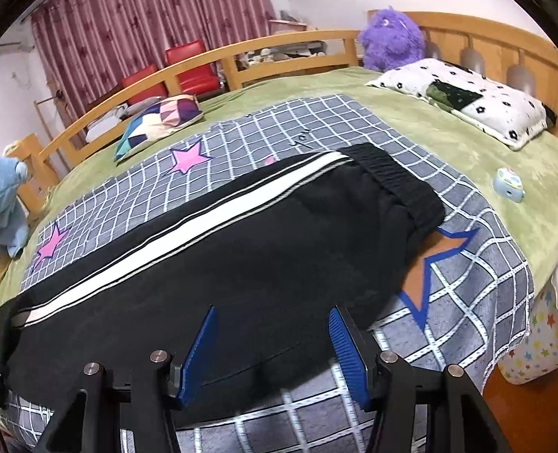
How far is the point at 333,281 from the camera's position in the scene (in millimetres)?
184

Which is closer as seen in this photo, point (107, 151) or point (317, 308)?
point (317, 308)

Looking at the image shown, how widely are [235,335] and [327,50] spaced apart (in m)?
2.237

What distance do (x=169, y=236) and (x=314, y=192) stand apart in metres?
0.182

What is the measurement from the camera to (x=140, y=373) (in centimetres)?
5.8

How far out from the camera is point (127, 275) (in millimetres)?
256

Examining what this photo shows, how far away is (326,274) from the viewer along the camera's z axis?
0.191 metres

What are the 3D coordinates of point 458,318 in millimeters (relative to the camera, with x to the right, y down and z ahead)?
(149, 71, 147)

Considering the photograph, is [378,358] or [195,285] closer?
[378,358]

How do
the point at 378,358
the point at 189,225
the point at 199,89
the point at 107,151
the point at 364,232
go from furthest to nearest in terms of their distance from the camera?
the point at 199,89
the point at 107,151
the point at 189,225
the point at 364,232
the point at 378,358

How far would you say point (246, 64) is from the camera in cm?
149.6

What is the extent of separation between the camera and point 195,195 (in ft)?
1.238

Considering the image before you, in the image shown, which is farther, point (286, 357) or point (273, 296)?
point (273, 296)

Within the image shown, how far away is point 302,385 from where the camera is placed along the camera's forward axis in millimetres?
147

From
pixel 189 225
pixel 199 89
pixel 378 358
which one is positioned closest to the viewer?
pixel 378 358

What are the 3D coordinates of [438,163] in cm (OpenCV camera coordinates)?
(23.9, -10.0, 29.6)

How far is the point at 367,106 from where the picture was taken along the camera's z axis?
574 mm

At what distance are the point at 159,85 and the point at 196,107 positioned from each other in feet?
4.783

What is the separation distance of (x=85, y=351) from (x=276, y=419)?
0.227 meters

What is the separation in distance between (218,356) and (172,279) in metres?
0.112

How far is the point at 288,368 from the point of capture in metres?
0.152

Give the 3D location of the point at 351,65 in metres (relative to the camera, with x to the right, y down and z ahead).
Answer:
(0.385, -0.870, 1.043)

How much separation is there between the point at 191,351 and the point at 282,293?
0.387 feet
